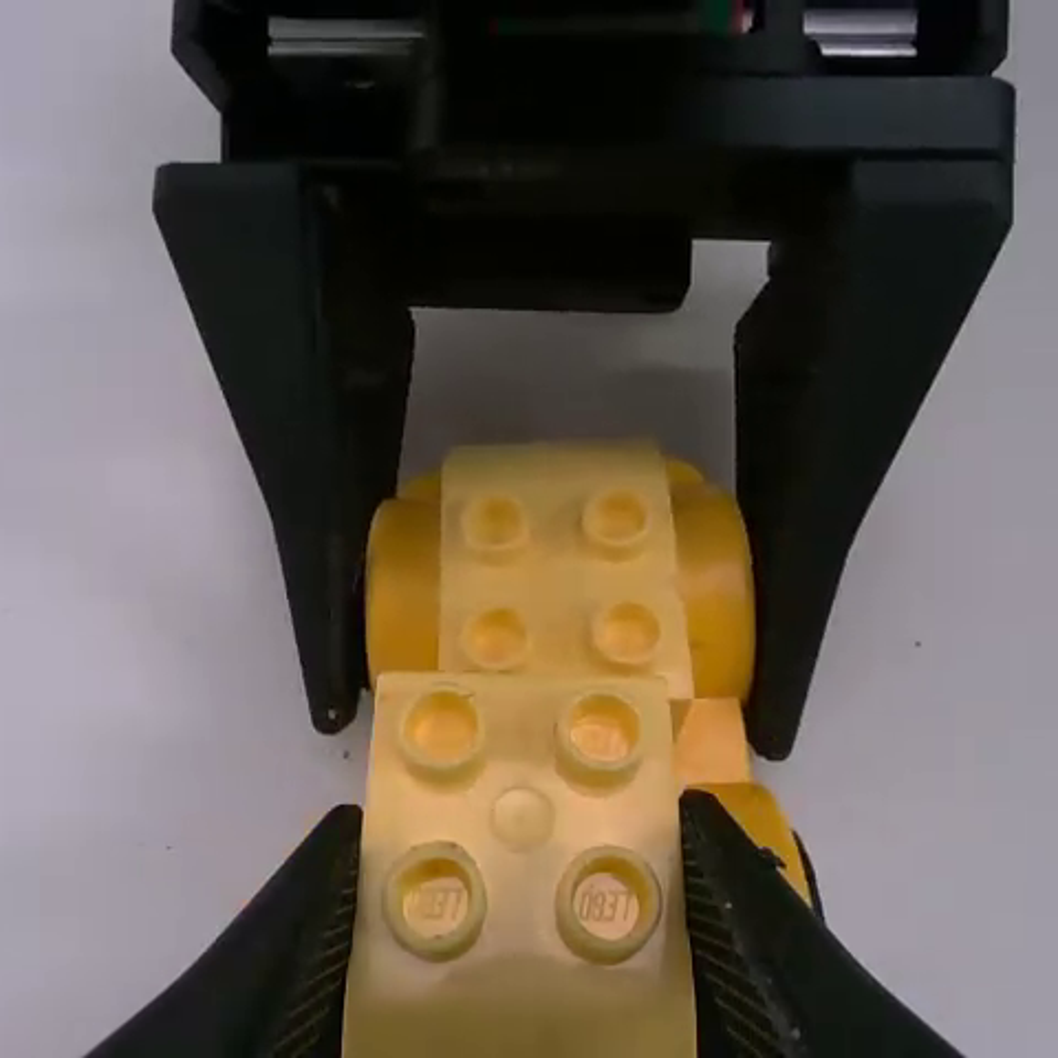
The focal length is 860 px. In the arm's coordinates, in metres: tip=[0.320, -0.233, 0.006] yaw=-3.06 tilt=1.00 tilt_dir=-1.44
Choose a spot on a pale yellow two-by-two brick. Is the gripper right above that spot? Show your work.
Pale yellow two-by-two brick: at (521, 796)
Spot straight below the gripper: (521, 849)
Gap right in the picture ~ 0.000 m
Gap up in the picture ~ 0.004 m
Picture right, in the arm's axes = (cos(yaw), sin(yaw)) = (cos(-3.06), sin(-3.06)) = (-0.997, -0.082)
Picture up, in the arm's axes = (-sin(yaw), cos(yaw)) = (0.082, -0.997)
Move = gap right * picture right + gap up * picture up = 0.000 * (-0.997, -0.082) + 0.004 * (0.082, -0.997) = (0.000, -0.004) m
Target = tip + move = (0.320, -0.233) + (0.000, -0.004) = (0.320, -0.237) m
Distance to move = sqrt(0.000**2 + (-0.004)**2) = 0.004 m
Lined up (within 0.02 m)? 0.004 < 0.02, so yes
